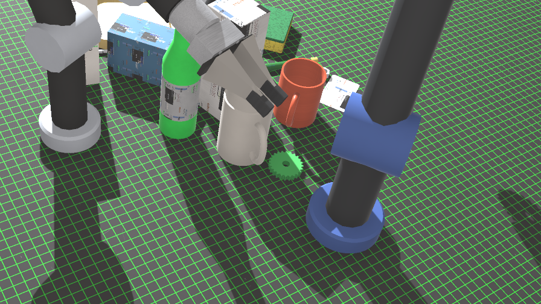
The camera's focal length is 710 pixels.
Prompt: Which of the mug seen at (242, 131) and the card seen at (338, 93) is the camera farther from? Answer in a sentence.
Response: The card is further.

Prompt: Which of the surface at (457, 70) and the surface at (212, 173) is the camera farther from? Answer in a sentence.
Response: The surface at (457, 70) is further.

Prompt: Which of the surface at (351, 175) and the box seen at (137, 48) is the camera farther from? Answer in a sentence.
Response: The box seen at (137, 48) is further.

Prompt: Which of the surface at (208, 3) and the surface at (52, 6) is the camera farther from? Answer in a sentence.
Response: The surface at (208, 3) is further.

